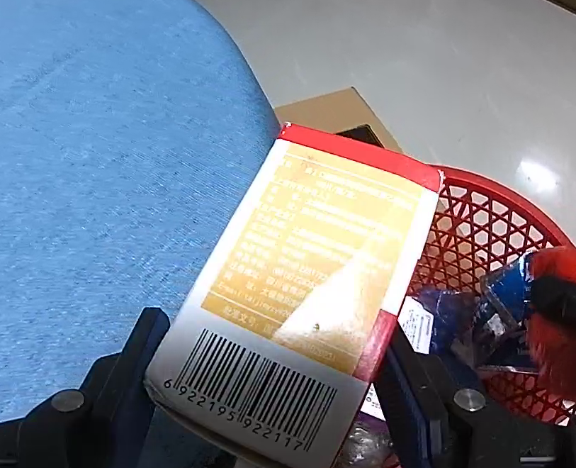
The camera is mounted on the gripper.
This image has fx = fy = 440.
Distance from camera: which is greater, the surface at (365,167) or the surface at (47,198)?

The surface at (47,198).

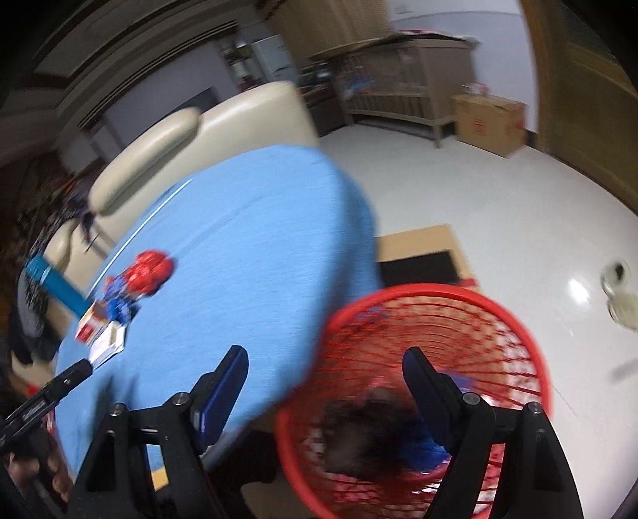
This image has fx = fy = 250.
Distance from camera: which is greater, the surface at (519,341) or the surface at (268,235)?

The surface at (268,235).

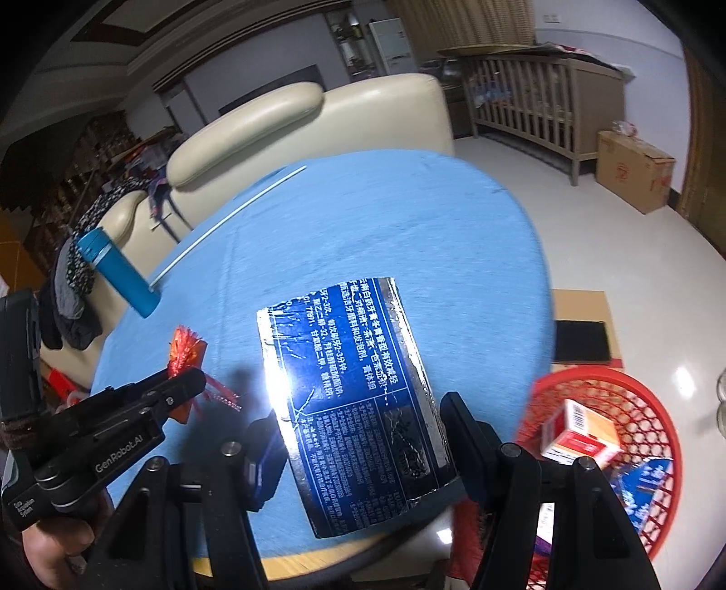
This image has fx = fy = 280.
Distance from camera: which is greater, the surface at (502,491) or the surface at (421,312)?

The surface at (421,312).

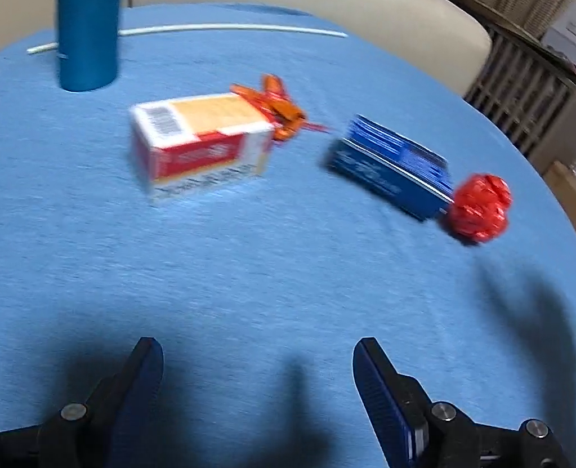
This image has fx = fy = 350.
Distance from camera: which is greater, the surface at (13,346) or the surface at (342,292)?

The surface at (342,292).

